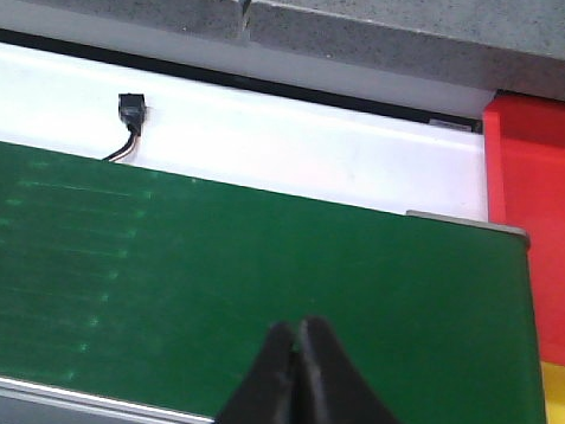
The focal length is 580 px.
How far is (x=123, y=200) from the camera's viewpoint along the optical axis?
357 mm

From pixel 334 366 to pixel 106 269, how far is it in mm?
258

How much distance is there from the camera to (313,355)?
9.5 centimetres

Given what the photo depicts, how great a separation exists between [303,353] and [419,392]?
220mm

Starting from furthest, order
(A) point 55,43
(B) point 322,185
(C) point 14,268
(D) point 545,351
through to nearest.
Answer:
(A) point 55,43, (B) point 322,185, (D) point 545,351, (C) point 14,268

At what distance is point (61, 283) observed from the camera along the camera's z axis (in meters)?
0.319

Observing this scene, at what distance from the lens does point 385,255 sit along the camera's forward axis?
0.346 m

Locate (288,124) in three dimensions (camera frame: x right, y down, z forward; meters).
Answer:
(0.005, -0.077, 0.515)

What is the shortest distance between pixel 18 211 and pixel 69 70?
23.5 centimetres

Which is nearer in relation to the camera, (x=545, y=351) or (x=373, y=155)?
(x=545, y=351)

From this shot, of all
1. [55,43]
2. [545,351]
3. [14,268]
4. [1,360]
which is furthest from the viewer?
[55,43]

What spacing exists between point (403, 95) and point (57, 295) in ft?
1.122

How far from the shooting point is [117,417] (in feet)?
0.943

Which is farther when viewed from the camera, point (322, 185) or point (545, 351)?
point (322, 185)

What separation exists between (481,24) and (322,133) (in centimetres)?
15.5

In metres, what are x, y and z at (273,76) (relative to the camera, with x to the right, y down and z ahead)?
(-0.009, -0.124, 0.533)

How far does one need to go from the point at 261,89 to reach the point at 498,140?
0.707 feet

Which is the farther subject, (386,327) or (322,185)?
(322,185)

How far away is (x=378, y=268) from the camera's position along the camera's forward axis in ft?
1.115

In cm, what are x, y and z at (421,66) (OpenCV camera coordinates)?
(11.4, -11.9, 47.8)

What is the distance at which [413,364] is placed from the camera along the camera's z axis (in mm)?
304

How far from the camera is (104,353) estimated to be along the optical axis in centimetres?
29.6

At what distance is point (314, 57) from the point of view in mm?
503
